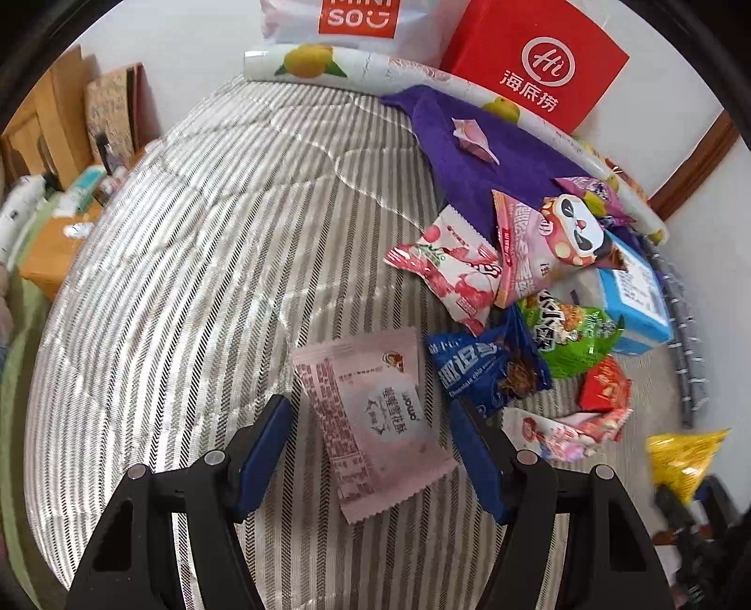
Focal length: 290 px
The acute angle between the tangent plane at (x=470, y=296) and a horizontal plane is 21 degrees.
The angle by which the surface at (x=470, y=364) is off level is 29 degrees.
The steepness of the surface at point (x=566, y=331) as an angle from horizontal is 42 degrees.
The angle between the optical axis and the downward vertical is 32 degrees.
